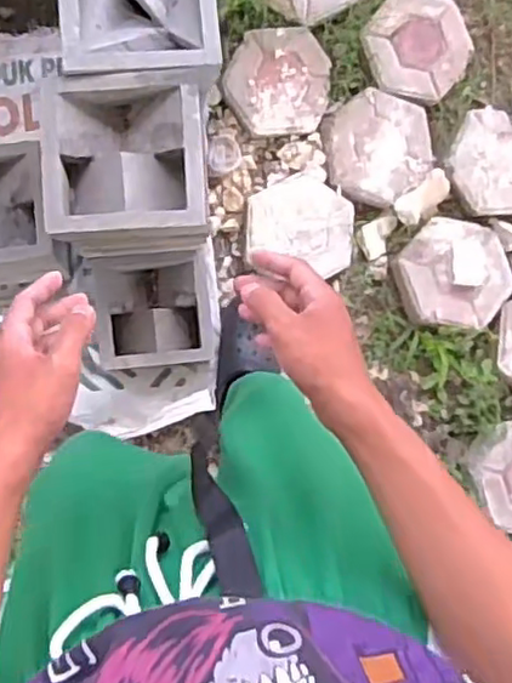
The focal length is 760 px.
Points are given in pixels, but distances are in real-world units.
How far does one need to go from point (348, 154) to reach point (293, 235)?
7.21 inches

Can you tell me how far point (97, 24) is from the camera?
91.2 centimetres

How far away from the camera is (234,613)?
0.389 metres

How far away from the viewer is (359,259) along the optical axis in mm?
1434

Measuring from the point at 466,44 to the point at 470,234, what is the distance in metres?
0.354

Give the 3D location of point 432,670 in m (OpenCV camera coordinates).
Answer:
(0.080, 0.148, 0.374)

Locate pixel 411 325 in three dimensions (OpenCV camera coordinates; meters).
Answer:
(0.285, -0.037, 1.428)

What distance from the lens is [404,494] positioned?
19.57 inches

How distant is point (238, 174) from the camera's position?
139.5 cm

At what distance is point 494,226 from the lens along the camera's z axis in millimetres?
1436

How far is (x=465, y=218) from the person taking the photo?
4.743ft

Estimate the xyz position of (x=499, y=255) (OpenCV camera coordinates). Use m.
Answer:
(0.439, -0.164, 1.400)

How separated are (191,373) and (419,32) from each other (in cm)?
76.2

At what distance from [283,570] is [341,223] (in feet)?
3.183

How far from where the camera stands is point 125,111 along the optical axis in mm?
969

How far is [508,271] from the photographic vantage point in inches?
55.75
